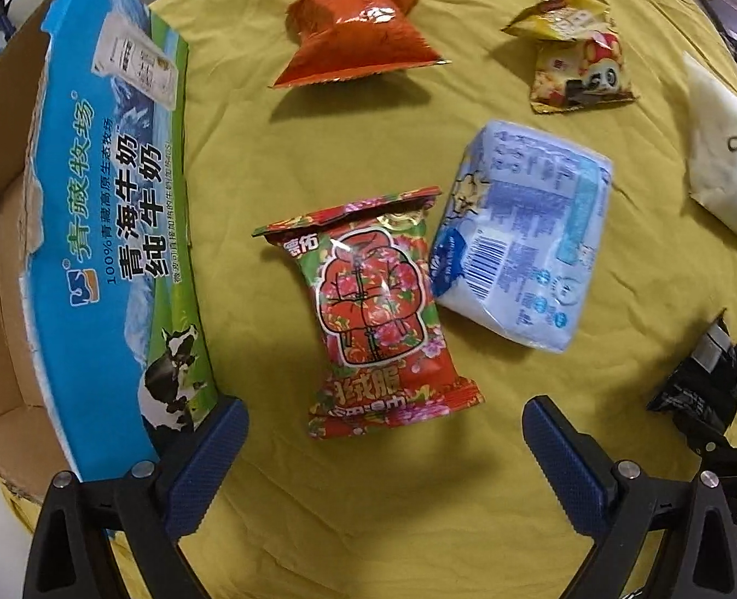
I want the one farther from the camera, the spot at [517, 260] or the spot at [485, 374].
The spot at [485, 374].

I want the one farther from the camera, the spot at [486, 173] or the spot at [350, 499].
The spot at [350, 499].

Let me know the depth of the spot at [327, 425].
14.9 cm.

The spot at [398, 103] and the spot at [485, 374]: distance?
14.0 cm.

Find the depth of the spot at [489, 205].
13.2 cm.

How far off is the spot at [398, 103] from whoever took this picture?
14.4 cm.

